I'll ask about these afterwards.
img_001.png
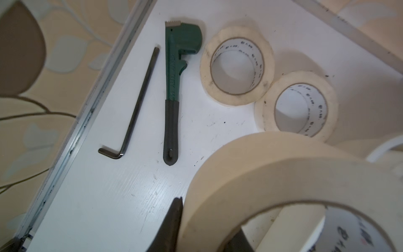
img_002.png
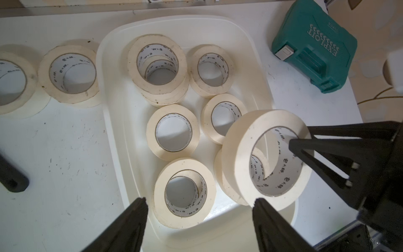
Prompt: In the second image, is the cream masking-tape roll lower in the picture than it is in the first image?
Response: yes

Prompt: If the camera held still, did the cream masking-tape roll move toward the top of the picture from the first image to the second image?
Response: no

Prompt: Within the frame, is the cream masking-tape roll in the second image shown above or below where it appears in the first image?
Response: below

